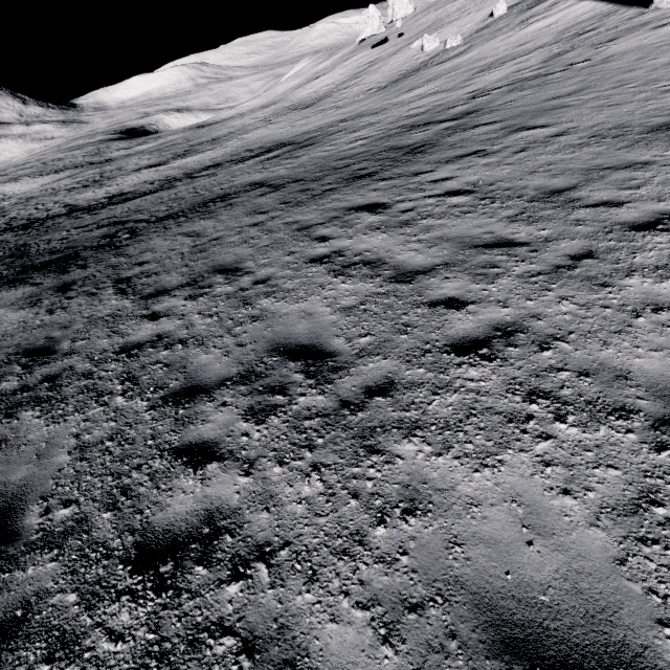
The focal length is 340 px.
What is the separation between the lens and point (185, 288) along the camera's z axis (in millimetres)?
7746

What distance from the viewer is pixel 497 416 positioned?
11.7ft

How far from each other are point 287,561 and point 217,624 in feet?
2.18

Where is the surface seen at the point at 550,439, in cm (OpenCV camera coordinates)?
(211, 102, 328)

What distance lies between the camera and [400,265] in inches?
254

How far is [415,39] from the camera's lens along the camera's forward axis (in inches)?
1700

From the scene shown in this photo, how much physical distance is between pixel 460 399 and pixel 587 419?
1.21 m

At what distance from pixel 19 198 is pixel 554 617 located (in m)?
70.2

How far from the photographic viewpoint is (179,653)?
255 centimetres

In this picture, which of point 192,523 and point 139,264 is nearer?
point 192,523

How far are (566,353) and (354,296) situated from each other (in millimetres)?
3234

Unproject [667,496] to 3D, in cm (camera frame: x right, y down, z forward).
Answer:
(272, 132, 274)

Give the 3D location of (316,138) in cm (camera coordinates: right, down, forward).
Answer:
(-120, -1286, 2195)

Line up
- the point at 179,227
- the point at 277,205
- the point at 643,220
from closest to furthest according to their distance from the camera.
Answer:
1. the point at 643,220
2. the point at 277,205
3. the point at 179,227

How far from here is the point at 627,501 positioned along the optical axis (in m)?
2.76

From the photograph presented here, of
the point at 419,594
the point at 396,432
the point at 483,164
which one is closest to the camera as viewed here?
the point at 419,594

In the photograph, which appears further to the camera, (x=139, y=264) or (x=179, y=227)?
(x=179, y=227)

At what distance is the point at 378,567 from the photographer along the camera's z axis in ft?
9.00

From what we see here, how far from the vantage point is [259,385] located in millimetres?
4672

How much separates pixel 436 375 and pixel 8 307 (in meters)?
11.8

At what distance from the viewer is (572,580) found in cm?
246

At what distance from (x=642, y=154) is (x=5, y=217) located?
4773cm

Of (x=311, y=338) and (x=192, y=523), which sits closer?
(x=192, y=523)
